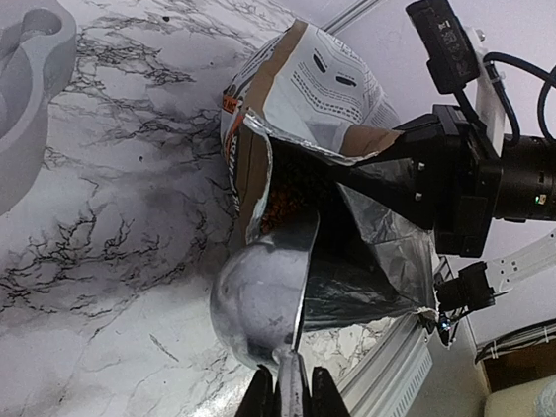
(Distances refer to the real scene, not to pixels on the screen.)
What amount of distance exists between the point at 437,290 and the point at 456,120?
0.510 metres

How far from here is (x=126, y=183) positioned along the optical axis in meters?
0.256

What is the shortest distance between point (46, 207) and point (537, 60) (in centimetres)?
94.5

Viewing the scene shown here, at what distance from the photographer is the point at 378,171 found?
21.4 centimetres

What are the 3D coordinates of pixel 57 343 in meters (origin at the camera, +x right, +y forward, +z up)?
(-0.141, 0.169, -0.085)

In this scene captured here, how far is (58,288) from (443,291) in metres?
0.626

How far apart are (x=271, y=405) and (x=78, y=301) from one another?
0.179 meters

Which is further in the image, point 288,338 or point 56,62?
point 56,62

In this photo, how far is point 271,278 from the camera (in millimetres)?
117

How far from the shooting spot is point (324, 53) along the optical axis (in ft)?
0.846

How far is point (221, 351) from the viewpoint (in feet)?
0.833

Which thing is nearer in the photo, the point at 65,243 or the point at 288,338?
the point at 288,338

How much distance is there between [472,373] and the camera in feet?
2.122

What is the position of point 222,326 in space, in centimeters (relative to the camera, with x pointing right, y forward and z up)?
(-2.1, 11.9, -4.4)

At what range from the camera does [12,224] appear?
6.91 inches

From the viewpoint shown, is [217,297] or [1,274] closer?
[217,297]

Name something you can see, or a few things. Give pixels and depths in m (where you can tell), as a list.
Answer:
- pet food (285,201)
- scoop (258,301): 0.113 m

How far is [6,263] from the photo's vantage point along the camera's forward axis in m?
0.164
